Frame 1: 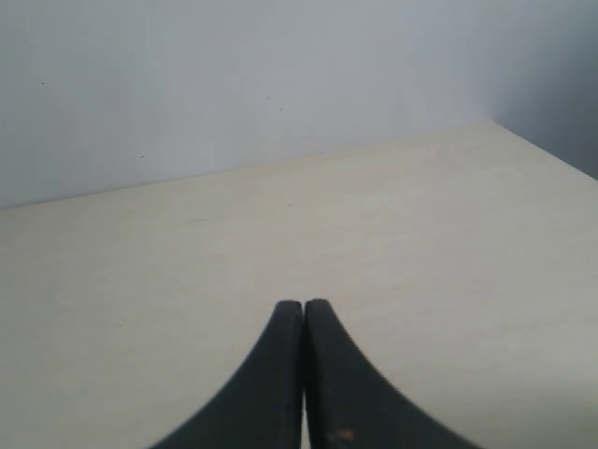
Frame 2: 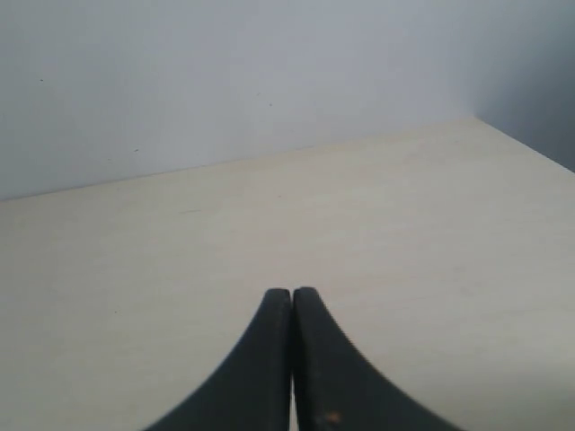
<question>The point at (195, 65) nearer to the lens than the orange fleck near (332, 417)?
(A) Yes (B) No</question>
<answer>(B)</answer>
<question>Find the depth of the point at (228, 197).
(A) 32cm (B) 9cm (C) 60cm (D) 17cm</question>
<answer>(C)</answer>
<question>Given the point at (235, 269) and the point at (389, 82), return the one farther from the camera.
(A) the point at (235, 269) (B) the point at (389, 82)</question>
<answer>(B)</answer>
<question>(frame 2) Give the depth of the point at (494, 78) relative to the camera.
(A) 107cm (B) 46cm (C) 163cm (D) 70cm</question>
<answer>(D)</answer>
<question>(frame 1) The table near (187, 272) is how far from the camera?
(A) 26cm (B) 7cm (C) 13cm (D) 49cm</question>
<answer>(D)</answer>
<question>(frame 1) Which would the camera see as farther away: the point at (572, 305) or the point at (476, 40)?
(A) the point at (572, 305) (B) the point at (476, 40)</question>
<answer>(B)</answer>
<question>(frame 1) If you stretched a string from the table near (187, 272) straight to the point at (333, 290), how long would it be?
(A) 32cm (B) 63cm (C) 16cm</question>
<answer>(C)</answer>
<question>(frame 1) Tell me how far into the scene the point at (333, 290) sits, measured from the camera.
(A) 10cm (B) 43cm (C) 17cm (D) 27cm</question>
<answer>(B)</answer>
